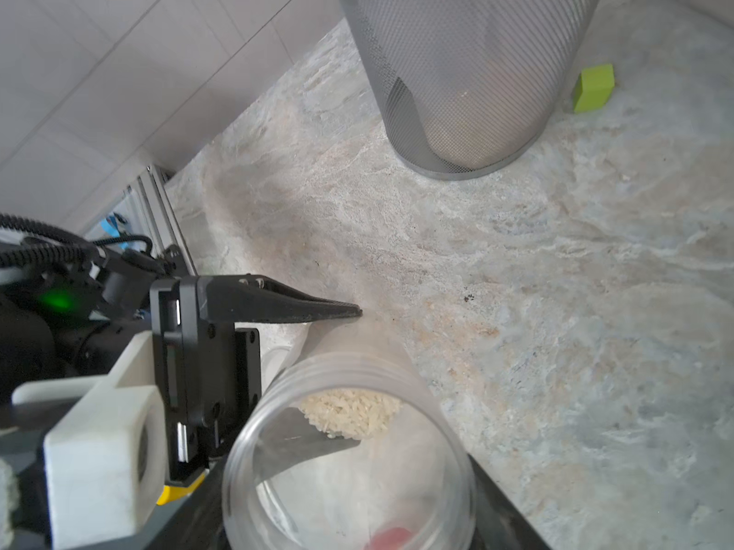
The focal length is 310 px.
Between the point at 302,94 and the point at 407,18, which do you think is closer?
the point at 407,18

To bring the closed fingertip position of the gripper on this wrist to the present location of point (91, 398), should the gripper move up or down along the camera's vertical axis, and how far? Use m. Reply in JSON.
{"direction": "up", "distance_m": 0.018}

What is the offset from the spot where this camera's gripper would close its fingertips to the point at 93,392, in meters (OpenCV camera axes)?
(-0.085, -0.018, 0.003)

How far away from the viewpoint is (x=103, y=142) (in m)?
0.56

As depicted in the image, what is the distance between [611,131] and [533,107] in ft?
0.40

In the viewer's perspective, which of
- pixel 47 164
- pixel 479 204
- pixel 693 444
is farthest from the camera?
pixel 47 164

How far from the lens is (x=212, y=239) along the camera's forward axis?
54.0 cm

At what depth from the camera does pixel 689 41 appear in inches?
16.14

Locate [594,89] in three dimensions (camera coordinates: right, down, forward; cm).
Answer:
(25.9, -19.8, 39.4)

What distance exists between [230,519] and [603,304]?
400mm

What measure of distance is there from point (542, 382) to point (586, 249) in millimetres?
149

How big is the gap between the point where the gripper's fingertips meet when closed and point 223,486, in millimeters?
35

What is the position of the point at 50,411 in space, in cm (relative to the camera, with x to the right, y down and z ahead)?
(-9.8, 3.9, 8.4)

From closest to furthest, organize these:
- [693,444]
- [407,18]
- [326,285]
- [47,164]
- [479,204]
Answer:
[407,18]
[693,444]
[479,204]
[326,285]
[47,164]

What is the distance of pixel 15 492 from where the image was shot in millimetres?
71

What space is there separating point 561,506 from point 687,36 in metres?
0.51

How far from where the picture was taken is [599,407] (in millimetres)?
326

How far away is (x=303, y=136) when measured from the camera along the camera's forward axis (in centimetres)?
54.5

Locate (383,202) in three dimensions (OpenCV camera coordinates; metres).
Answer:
(0.021, -0.097, 0.461)

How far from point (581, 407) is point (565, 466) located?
0.185 ft

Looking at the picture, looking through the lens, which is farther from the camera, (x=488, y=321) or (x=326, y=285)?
(x=326, y=285)

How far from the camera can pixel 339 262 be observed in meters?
0.45

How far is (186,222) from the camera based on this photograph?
57.1 centimetres

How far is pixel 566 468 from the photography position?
1.043ft

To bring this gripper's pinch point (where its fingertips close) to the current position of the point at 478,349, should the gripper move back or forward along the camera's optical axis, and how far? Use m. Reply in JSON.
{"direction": "forward", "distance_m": 0.279}

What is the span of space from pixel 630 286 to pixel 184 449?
0.43 meters

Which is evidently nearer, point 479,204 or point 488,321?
point 488,321
